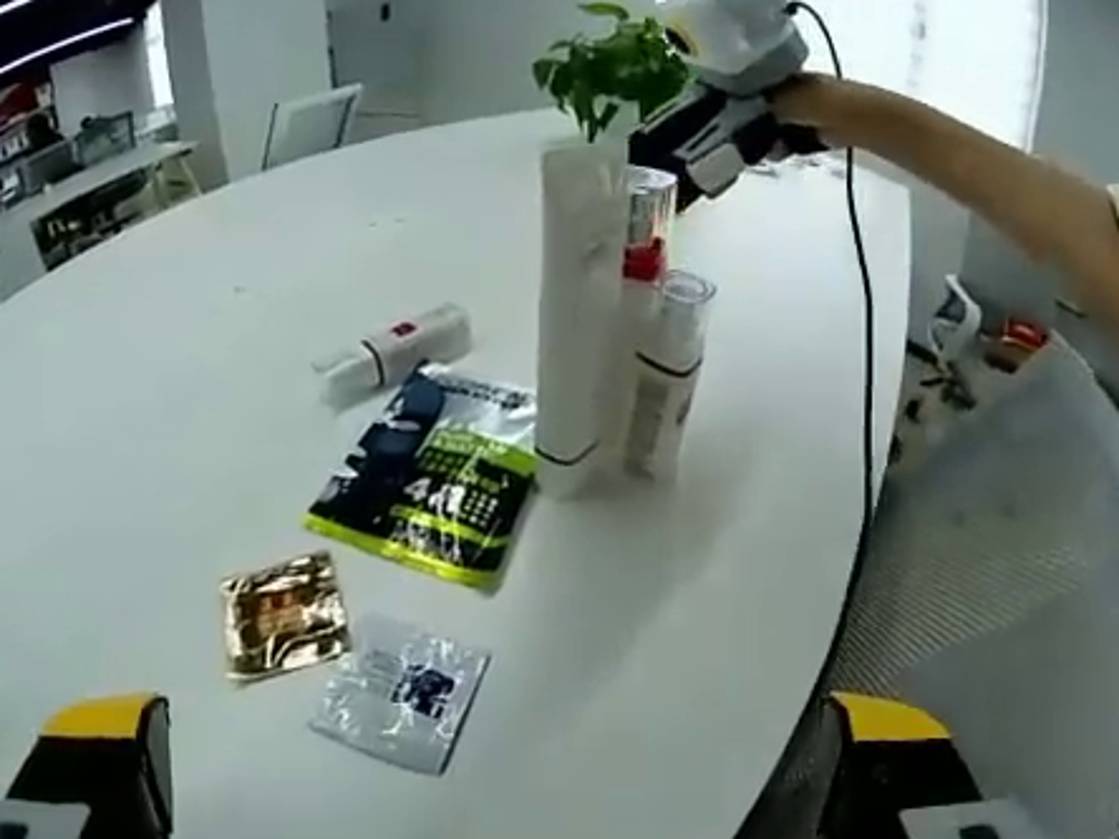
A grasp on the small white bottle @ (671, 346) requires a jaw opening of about 3.2 cm.
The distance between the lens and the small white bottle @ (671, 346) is 24.0 cm.
